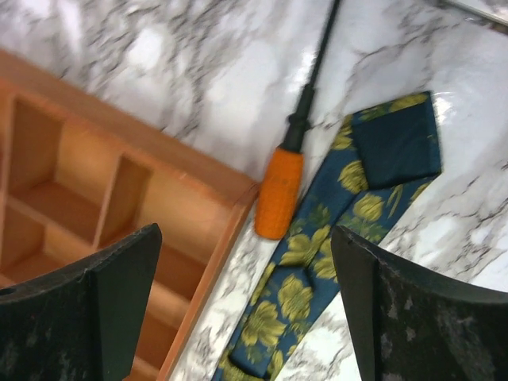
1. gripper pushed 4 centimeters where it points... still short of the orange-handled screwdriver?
Yep.
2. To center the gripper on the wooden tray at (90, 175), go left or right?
Left.
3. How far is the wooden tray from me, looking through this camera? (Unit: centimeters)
Approx. 26.1 centimeters.
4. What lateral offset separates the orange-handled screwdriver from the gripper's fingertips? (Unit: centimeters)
Right: 2.1 centimeters.
